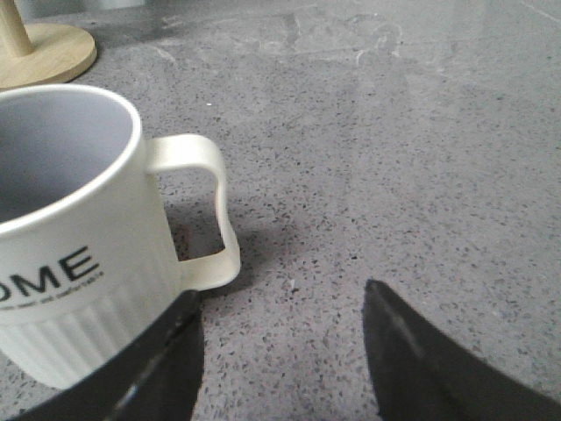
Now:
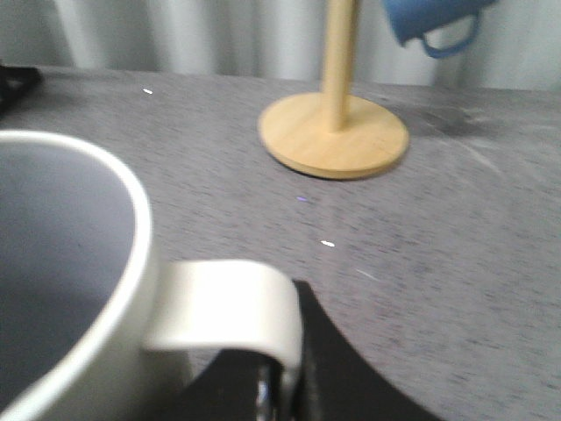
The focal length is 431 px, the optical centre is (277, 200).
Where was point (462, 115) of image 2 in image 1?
[160, 23]
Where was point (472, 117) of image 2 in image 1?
[168, 23]
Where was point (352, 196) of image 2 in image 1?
hidden
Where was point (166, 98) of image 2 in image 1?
out of view
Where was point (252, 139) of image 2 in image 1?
out of view
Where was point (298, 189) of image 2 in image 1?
out of view
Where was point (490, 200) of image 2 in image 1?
[158, 83]
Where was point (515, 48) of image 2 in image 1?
out of view
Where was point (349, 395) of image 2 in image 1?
on the gripper
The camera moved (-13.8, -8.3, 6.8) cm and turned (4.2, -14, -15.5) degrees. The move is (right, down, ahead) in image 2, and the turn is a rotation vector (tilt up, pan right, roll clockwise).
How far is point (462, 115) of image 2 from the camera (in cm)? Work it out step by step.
Match in image 1: (160, 23)
Lens distortion: small
Corrected for the turn = (160, 23) rotated by (-4.2, 14, 15.5) degrees = (313, 53)
Parallax in x = 313 - 462 = -149 px
Pixels from centre = 313 - 277 = 36 px
Depth = (focal length * move right - pixels from centre * move ahead) / parallax = (431 * (-13.8) - 36 * 6.8) / (-149) = (-5947.8 - 244.8) / (-149) = -6192.6 / (-149) = 41.6 cm
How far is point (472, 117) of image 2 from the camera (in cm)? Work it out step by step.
Match in image 1: (168, 23)
Lens distortion: small
Corrected for the turn = (168, 23) rotated by (-4.2, 14, 15.5) degrees = (320, 54)
Parallax in x = 320 - 472 = -152 px
Pixels from centre = 320 - 277 = 43 px
Depth = (focal length * move right - pixels from centre * move ahead) / parallax = (431 * (-13.8) - 43 * 6.8) / (-152) = (-5947.8 - 292.4) / (-152) = -6240.2 / (-152) = 41.1 cm
